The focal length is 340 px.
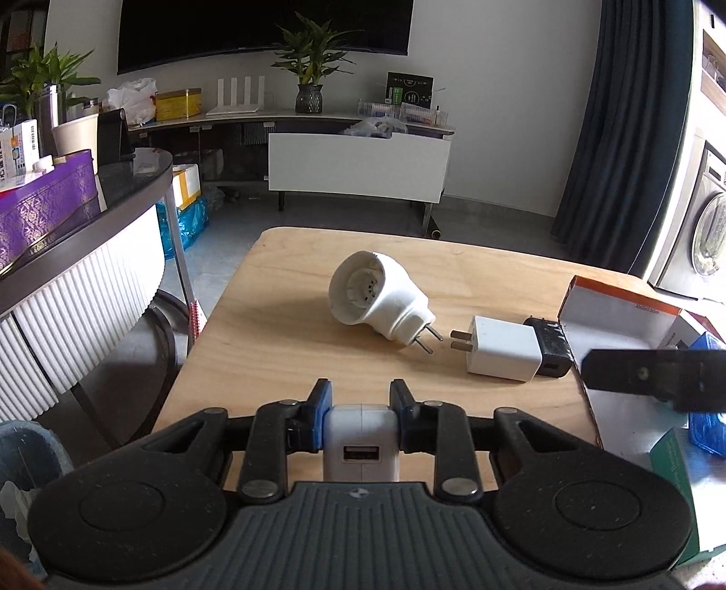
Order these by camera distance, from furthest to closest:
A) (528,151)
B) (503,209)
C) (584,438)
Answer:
(503,209) > (528,151) > (584,438)

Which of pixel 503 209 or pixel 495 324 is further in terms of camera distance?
pixel 503 209

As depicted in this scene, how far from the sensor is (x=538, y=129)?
4.091 ft

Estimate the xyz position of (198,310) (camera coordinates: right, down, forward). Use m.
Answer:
(-0.288, -0.001, 0.551)

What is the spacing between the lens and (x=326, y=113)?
1129 mm

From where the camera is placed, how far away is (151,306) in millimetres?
778

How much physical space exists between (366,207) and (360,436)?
145.1cm

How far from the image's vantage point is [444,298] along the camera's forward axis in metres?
0.298

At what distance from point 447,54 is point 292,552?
5.160 feet

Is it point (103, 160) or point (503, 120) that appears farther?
point (503, 120)

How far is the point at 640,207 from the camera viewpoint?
0.883 metres

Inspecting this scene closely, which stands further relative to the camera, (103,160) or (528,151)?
(528,151)

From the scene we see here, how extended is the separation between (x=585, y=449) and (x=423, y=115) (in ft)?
4.320

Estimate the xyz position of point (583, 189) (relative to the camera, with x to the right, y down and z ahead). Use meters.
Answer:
(0.995, -0.545, 1.210)

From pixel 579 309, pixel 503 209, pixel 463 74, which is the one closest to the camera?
pixel 579 309

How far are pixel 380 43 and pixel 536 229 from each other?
45.13 inches

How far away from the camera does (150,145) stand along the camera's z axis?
105.7 centimetres

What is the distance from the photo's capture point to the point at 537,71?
1.072 metres

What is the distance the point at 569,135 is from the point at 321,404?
173.1cm

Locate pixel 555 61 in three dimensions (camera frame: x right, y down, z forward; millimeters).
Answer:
(872, -1119, 1021)

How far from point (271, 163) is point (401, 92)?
2.100ft

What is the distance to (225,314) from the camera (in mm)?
253

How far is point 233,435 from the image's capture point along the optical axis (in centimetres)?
9.1
